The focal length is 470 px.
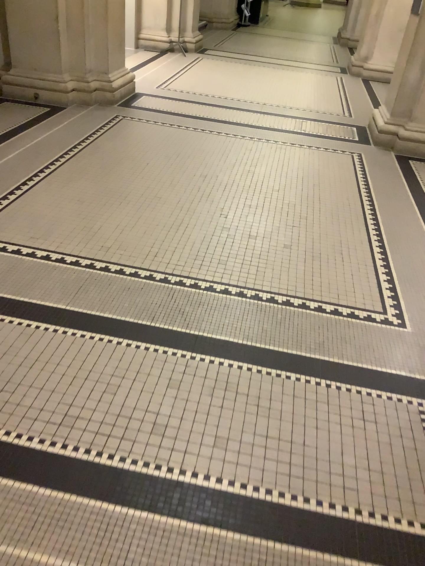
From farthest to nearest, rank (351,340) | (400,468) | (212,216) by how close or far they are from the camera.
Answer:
(212,216) → (351,340) → (400,468)

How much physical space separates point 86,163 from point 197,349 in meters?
2.18

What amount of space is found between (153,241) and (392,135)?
3.13 m

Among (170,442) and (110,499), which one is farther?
(170,442)

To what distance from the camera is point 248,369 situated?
1.94m

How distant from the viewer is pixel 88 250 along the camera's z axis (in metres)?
2.58

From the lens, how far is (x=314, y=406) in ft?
5.92

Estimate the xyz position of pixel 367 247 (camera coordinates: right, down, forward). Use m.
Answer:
(0.97, -0.18, 2.93)

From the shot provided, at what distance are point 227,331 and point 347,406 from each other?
1.98 feet

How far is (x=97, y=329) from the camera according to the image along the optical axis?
2051 mm

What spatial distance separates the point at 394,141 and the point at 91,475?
4338 mm

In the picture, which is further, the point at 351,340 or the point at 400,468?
the point at 351,340

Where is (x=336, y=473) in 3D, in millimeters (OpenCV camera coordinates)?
(416, 656, 1569)

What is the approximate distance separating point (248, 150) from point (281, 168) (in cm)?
44

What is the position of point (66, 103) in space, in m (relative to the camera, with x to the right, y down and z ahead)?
(-1.53, -1.82, 4.95)

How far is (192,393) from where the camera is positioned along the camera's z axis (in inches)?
71.1

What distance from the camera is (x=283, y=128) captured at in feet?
16.2

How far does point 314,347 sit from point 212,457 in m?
0.77

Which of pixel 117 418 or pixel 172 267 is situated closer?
pixel 117 418

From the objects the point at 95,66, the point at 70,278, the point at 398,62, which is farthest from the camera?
the point at 95,66

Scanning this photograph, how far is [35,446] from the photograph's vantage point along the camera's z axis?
154 cm

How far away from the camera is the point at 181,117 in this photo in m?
4.94

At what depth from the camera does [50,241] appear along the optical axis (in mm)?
2621
